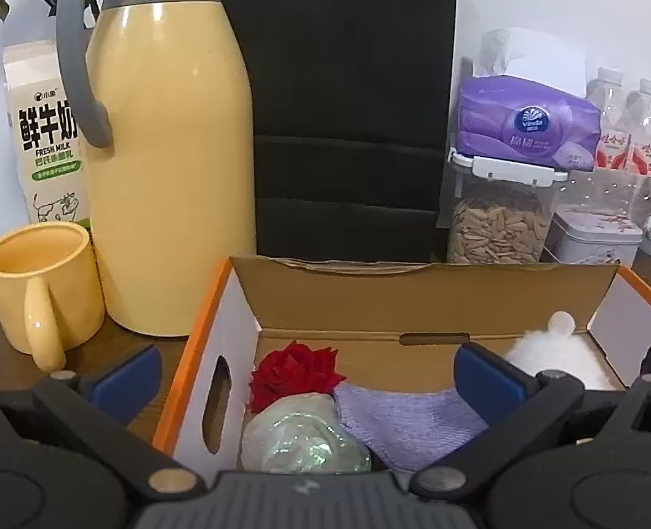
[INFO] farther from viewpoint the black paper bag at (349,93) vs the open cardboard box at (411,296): The black paper bag
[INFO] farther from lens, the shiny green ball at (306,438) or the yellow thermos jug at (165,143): The yellow thermos jug
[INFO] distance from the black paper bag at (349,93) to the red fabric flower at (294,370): 25.5 centimeters
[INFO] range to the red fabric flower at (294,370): 27.5 centimeters
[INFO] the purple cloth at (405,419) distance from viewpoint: 27.5 centimeters
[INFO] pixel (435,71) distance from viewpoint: 37.4 centimeters
